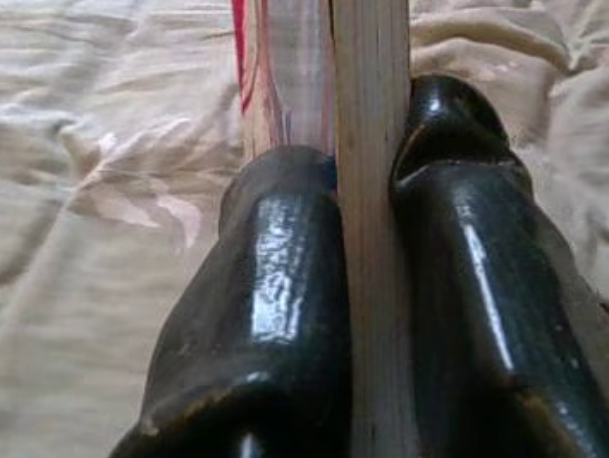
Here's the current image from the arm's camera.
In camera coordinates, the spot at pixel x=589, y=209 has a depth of 13.4 inches.
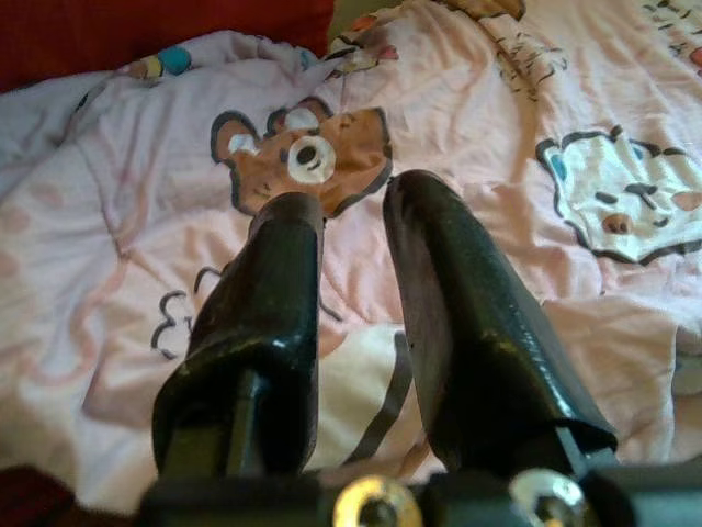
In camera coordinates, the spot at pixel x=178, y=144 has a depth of 15.9 inches.
